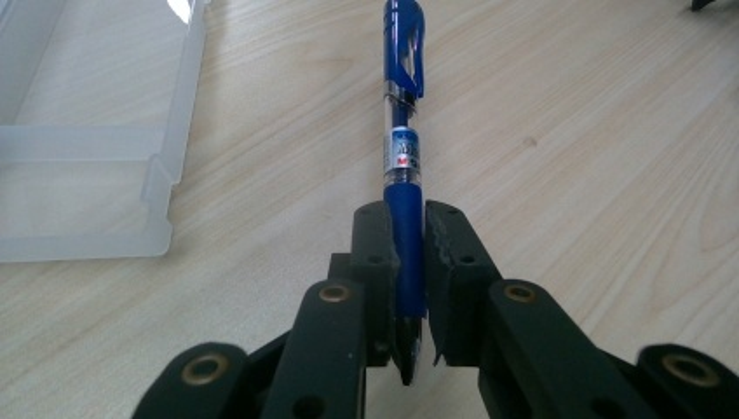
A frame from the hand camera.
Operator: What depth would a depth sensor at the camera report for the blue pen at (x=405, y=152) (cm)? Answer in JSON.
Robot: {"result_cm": 11.5}
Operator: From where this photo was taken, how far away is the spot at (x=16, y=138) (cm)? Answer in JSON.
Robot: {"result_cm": 13.9}
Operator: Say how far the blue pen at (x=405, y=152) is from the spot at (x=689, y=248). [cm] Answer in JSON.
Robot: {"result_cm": 13.5}
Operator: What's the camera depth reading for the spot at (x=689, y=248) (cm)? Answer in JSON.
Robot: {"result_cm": 15.7}
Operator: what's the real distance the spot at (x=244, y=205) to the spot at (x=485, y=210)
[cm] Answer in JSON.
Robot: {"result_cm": 9.6}
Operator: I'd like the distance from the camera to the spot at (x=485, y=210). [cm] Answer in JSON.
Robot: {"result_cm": 15.6}
